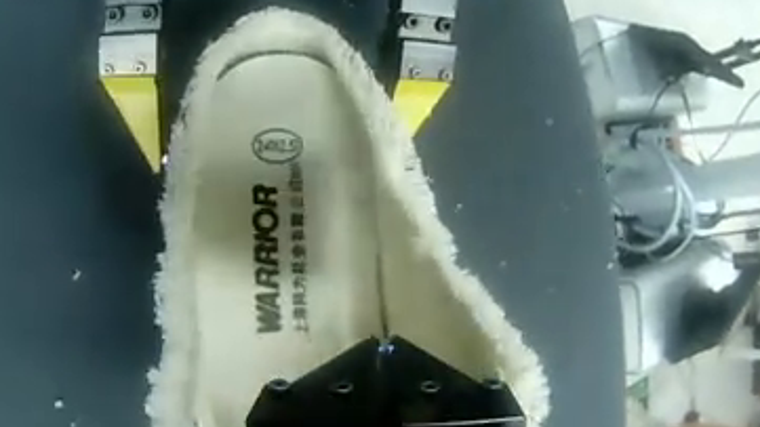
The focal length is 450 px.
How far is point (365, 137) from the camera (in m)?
0.146
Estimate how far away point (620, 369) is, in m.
0.218
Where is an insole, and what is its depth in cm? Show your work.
Position in the image: (283, 221)
Edges: (194, 266), (375, 263)
Size in pixels = √((375 − 194)² + (266 − 263)²) = 181 px
Actual size ≈ 6.3 cm
Depth = focal length × actual size / size in pixels = 450 × 6.3 / 181 = 15.7 cm
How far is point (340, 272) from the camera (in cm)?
15.0
